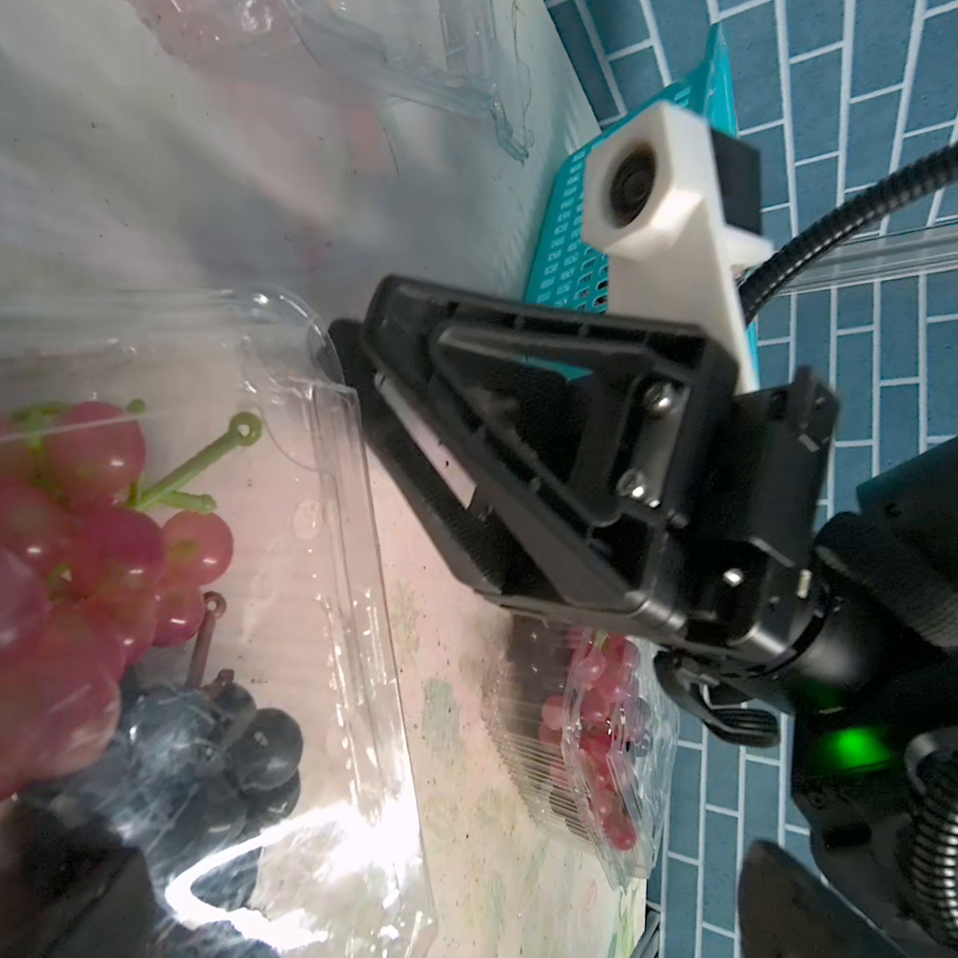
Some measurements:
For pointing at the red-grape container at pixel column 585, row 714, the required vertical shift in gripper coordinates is down.
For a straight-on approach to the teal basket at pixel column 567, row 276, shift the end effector 7.0cm to the right and 4.4cm up.
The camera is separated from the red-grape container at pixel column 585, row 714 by 31.2cm.
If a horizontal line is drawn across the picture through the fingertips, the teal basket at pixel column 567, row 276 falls above it.
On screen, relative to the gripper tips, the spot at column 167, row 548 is higher.
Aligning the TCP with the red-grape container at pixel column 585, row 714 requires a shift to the right.
